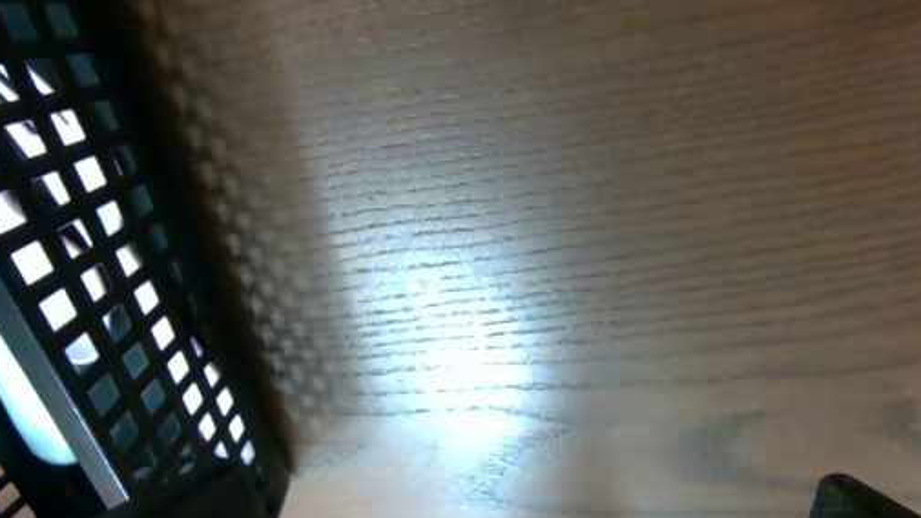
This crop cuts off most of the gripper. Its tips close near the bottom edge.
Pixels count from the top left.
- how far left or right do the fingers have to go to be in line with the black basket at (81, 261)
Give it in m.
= 0.115 to the left
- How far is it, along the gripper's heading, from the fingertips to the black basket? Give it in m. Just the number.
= 0.068
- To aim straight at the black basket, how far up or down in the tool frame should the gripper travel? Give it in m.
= 0.017 up
